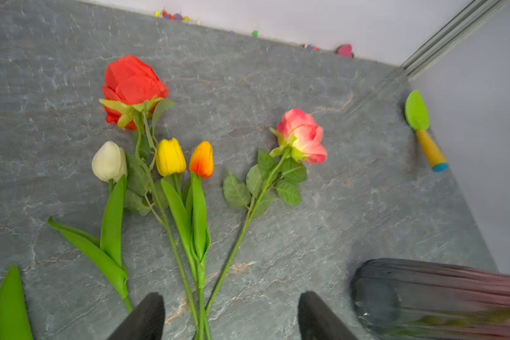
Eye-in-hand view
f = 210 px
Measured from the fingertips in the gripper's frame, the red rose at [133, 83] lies 5 in left, 3 in up and 9 in forward.
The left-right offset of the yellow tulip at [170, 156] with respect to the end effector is 3 in left.
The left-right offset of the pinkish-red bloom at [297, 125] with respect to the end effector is 4 in right.
